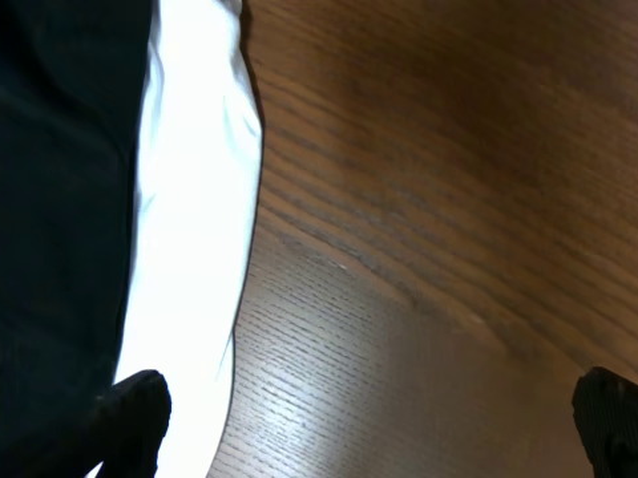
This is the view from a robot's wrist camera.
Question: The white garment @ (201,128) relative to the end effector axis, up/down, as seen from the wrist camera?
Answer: Shift 27 millimeters up to line up.

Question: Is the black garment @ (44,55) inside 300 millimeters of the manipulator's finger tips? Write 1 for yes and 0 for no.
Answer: 1

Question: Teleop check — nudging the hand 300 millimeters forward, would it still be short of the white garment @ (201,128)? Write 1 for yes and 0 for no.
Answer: 0

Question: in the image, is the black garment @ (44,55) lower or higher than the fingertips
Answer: In the image, the black garment @ (44,55) appears higher than the fingertips.

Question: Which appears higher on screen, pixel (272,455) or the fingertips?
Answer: In the picture, the fingertips appear higher than pixel (272,455).

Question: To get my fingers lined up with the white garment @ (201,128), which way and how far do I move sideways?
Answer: Something like 87 millimeters left.

